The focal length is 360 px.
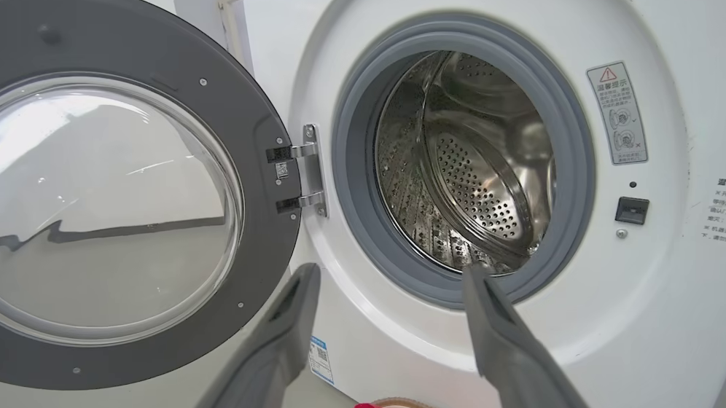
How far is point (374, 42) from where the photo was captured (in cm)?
41.4

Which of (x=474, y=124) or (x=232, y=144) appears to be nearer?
(x=232, y=144)

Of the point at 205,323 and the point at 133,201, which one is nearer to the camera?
the point at 133,201

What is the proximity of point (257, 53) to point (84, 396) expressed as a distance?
77.8 centimetres

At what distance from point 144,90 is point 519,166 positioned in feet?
2.002

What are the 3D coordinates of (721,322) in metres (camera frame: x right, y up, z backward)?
(0.278, -0.092, -0.252)

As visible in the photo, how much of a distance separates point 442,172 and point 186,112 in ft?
1.630

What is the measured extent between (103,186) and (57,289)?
0.385 ft

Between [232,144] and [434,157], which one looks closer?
[232,144]

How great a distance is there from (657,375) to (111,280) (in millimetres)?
558

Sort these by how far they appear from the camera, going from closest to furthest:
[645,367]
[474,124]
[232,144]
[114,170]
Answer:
[645,367], [114,170], [232,144], [474,124]

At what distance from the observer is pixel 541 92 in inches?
12.20

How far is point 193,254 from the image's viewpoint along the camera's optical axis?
45.4cm

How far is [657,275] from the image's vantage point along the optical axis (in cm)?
28.1

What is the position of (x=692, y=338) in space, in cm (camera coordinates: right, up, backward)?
(26.9, -11.0, -26.8)

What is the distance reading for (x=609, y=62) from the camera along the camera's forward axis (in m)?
0.273

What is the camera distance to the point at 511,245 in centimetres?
72.7

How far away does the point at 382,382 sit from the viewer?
1.857 ft

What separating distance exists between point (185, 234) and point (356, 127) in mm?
254

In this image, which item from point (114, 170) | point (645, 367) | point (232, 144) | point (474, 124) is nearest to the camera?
point (645, 367)

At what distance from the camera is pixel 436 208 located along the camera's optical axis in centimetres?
75.1

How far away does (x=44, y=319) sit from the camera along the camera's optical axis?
372 millimetres

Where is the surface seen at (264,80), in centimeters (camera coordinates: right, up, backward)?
(-14.5, 18.1, -53.3)
